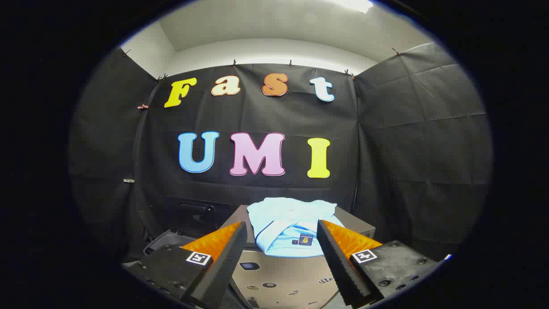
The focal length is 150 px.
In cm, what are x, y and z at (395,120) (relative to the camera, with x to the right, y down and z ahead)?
(82.1, -28.1, 72.8)

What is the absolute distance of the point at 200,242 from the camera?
0.286 ft

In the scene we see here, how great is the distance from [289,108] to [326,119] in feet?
0.986

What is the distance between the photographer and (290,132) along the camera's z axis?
1017 mm

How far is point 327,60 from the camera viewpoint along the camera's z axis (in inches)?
46.94

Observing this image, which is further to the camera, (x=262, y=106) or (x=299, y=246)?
(x=262, y=106)

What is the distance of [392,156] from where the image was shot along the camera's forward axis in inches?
29.14

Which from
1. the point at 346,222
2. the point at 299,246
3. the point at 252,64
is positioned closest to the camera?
the point at 299,246

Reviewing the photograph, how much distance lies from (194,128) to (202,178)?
16.44 inches

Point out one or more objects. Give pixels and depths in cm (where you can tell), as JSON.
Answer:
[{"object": "black booth wall", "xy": [418, 128]}, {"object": "washer", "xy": [283, 276]}, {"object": "light blue shirt", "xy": [290, 227], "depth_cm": 29.1}]

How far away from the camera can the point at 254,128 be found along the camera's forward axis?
1003 mm

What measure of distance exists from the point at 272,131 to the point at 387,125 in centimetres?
83.9

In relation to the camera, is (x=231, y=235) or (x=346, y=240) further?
(x=231, y=235)

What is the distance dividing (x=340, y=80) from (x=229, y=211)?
147.3cm

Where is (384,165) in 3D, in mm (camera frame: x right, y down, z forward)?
(746, 78, 791)

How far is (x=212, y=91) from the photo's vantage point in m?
1.035

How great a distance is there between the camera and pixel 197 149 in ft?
3.055

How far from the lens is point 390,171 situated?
736 mm
